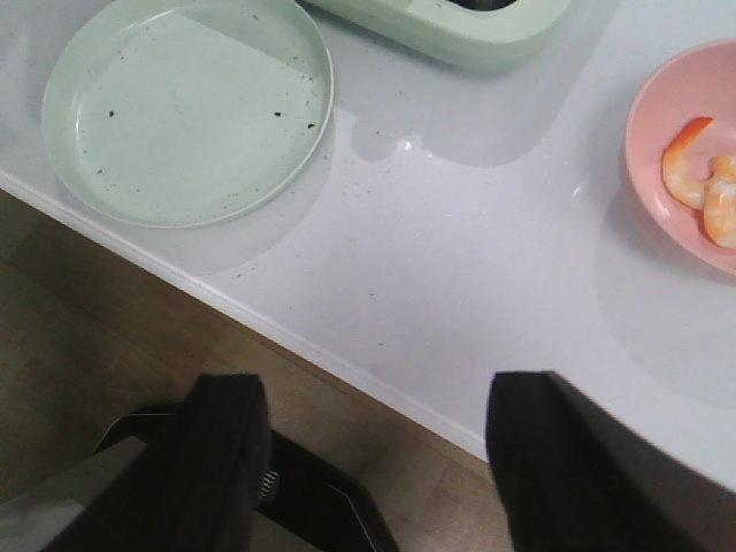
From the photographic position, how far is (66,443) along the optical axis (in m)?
1.119

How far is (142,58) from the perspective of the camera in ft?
1.282

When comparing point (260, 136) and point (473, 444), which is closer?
point (473, 444)

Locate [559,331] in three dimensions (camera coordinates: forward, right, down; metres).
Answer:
(0.319, 0.109, 0.039)

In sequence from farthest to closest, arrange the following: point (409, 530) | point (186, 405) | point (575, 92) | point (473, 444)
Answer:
point (409, 530)
point (575, 92)
point (473, 444)
point (186, 405)

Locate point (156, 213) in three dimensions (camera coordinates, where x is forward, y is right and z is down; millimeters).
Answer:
(351, -128, -30)

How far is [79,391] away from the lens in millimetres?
1143

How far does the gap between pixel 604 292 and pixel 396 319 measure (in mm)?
119

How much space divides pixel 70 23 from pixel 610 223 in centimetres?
39.5

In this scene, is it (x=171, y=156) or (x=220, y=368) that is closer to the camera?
(x=171, y=156)

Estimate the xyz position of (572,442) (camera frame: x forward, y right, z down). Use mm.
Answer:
(90, 33, 28)

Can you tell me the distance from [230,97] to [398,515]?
0.864m

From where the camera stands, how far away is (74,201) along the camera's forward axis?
0.368 metres

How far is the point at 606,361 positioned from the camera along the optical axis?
312 mm

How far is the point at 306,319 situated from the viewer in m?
0.330

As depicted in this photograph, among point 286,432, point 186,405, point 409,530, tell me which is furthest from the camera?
point 286,432

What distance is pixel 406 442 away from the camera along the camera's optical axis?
1051 mm

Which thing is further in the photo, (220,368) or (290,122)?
(220,368)

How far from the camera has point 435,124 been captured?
36.2 centimetres

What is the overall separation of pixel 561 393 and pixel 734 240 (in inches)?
10.60

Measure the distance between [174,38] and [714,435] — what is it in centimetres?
40.8

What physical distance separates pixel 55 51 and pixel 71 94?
0.053m

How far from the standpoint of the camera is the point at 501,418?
0.102 m
